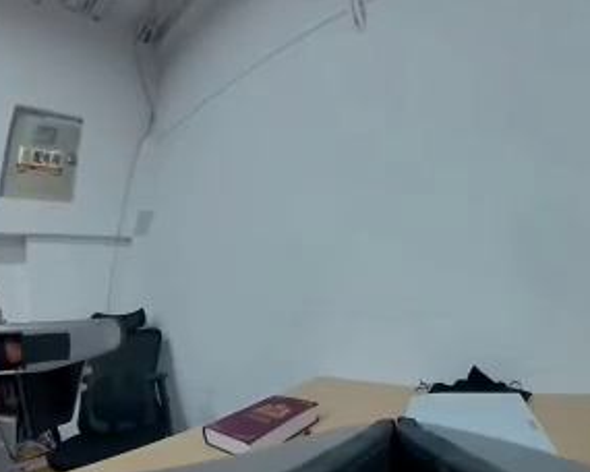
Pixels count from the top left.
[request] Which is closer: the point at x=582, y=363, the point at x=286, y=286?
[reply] The point at x=582, y=363
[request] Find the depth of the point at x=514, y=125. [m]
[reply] 0.656 metres
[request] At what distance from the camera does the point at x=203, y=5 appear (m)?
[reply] 1.948 metres
